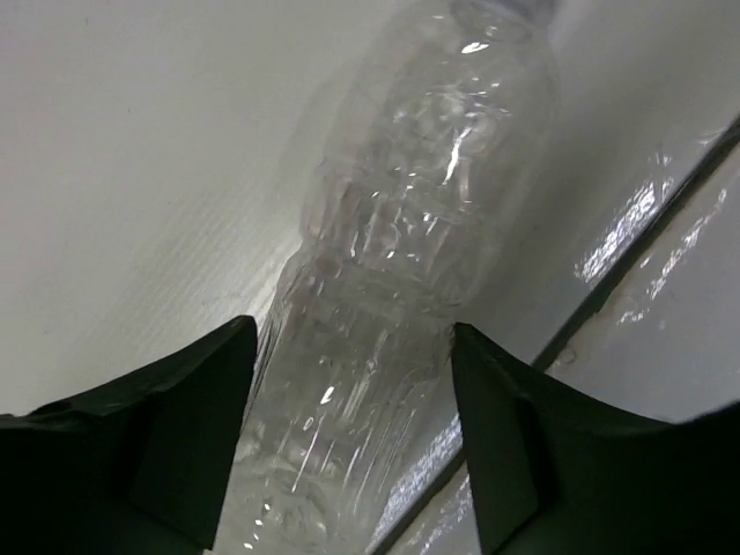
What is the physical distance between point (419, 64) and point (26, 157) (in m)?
0.161

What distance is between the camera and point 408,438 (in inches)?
7.16

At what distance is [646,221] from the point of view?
174 mm

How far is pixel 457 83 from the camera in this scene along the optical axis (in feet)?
0.568

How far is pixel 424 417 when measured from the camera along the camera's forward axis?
0.595 feet

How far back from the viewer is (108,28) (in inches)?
6.94

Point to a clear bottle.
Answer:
(405, 231)

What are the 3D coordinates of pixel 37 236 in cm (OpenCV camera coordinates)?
(-13.6, -1.9, 18.3)

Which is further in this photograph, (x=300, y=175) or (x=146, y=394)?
(x=300, y=175)

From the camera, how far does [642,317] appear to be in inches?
6.88

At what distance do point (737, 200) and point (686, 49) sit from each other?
0.060 metres

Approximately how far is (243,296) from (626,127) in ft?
0.533

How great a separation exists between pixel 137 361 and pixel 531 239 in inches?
6.54

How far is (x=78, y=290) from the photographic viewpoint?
0.605 ft

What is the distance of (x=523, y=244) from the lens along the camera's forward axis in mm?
177

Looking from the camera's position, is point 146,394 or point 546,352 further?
point 546,352

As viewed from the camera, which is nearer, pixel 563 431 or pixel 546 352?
pixel 563 431

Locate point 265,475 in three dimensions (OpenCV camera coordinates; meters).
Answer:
(-0.042, 0.079, 0.183)
